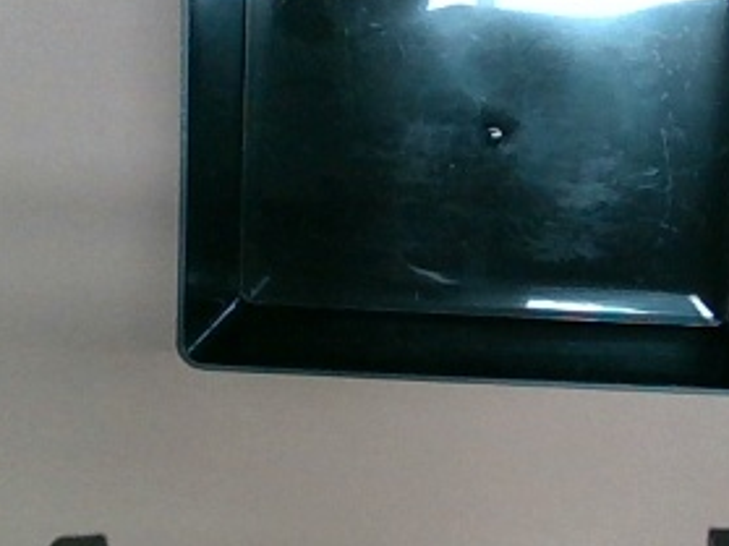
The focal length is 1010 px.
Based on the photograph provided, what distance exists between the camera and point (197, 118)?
541 mm

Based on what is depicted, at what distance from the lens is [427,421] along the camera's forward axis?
646 millimetres

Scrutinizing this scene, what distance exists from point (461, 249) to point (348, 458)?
6.00 inches

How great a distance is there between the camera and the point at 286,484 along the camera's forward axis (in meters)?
0.666

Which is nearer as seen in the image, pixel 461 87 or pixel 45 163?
pixel 461 87

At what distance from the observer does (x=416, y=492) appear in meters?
0.657

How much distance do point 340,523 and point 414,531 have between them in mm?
47

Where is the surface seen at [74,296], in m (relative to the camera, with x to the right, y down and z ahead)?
(-0.179, 0.013, 0.656)

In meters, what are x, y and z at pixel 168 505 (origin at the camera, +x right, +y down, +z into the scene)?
(-0.123, 0.147, 0.678)

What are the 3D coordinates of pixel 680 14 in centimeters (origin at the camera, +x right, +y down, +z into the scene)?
(18.7, -15.3, 57.4)

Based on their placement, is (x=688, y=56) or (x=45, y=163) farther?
(x=45, y=163)

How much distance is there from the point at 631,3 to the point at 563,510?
320 millimetres

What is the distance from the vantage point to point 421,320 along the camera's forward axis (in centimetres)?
62.1

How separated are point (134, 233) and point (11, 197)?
0.257 feet

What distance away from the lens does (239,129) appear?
612mm

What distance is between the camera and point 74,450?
677 mm

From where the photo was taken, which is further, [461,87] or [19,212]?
[19,212]

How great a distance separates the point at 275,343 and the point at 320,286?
0.216ft

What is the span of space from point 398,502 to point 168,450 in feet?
0.490

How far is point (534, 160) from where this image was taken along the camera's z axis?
0.603 meters

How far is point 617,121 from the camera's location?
1.943ft
